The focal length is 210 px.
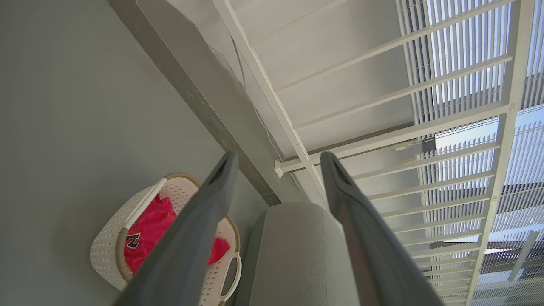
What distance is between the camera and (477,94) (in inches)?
30.50

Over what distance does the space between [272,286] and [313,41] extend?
0.91 meters

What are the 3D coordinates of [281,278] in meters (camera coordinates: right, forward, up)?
(0.029, 0.555, -0.360)

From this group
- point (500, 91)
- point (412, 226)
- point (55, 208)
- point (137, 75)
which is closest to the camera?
point (55, 208)

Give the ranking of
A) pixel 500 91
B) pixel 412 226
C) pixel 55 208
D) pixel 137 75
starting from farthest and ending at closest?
pixel 412 226, pixel 500 91, pixel 137 75, pixel 55 208

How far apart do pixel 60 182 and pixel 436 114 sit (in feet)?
3.90

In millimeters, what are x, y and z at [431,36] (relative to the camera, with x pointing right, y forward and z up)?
(547, 681, 373)

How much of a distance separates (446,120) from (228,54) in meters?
0.94

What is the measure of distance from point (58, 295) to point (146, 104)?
44.1 centimetres

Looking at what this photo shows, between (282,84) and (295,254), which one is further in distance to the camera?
(282,84)

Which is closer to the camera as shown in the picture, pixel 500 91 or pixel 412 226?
pixel 500 91

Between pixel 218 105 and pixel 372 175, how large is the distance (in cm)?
78.7

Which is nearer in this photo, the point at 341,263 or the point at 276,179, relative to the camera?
the point at 341,263

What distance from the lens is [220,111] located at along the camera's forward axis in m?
0.75

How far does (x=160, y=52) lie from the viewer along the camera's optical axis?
603 mm

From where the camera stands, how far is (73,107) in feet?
1.33

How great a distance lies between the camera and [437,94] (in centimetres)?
79.8

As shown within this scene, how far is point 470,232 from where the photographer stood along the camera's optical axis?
3.630 feet

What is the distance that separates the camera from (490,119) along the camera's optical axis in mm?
821

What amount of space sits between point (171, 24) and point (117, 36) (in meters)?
0.17

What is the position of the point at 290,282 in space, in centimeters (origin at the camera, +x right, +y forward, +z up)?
(5.2, 53.8, -36.2)

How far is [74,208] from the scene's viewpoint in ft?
1.19

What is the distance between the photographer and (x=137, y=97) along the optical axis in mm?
544
